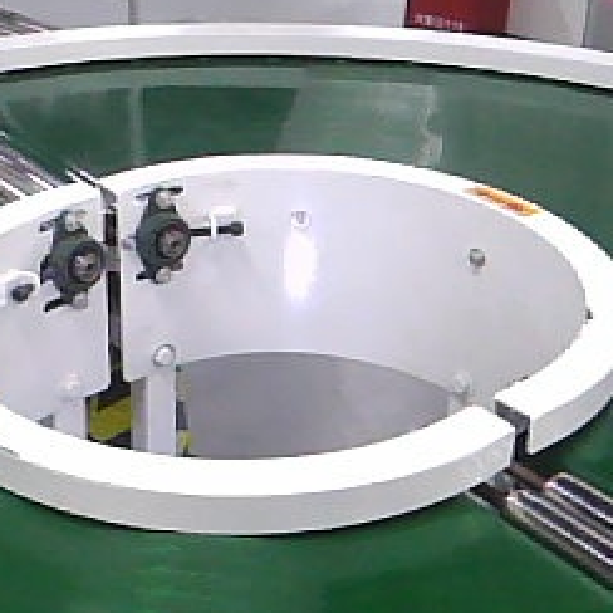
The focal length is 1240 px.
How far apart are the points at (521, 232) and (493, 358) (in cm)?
14.4
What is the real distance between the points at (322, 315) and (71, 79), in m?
0.604
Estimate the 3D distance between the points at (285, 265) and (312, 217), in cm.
6.5
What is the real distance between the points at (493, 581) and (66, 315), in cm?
60.4
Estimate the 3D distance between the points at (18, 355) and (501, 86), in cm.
86.4
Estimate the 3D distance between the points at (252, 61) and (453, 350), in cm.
65.2
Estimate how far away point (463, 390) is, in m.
1.322
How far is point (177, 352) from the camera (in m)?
1.382
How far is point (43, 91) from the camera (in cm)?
176.3
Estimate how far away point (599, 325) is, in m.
1.008
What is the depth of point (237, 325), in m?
1.397
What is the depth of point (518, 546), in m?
0.823
